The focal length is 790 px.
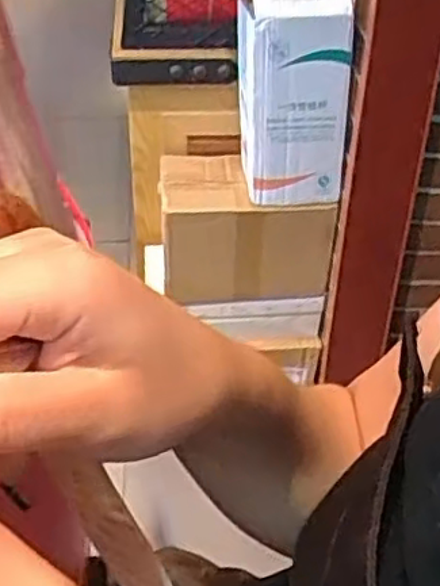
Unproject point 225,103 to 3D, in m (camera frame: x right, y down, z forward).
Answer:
(0.008, -0.296, 1.220)

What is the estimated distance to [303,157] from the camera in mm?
1107

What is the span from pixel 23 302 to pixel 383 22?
863 millimetres

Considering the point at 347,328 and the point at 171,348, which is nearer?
the point at 171,348

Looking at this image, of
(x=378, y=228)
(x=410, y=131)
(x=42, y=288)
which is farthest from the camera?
(x=378, y=228)

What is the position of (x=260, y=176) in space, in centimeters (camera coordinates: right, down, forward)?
(5.8, -16.6, 112.0)

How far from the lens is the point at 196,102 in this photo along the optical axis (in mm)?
1210

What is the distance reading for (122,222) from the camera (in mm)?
2010

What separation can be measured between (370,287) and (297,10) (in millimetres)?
485

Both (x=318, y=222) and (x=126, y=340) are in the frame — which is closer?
(x=126, y=340)

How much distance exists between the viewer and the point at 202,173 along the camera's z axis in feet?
4.056

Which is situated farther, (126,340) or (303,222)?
(303,222)

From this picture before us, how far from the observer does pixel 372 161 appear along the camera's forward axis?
112.9 centimetres

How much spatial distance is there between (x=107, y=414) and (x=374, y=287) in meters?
1.076

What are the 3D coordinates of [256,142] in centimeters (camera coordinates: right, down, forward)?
(5.1, -20.9, 109.1)

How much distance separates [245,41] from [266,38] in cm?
6.7

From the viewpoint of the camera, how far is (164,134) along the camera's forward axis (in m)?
1.234

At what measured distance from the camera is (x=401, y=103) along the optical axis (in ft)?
3.504

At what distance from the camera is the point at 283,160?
110.4 cm

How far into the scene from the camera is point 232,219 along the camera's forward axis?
3.831 ft

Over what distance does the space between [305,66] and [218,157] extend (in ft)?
0.934

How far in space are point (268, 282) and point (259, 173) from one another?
21.7cm

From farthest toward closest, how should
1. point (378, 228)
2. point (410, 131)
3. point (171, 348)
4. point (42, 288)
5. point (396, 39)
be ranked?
1. point (378, 228)
2. point (410, 131)
3. point (396, 39)
4. point (171, 348)
5. point (42, 288)
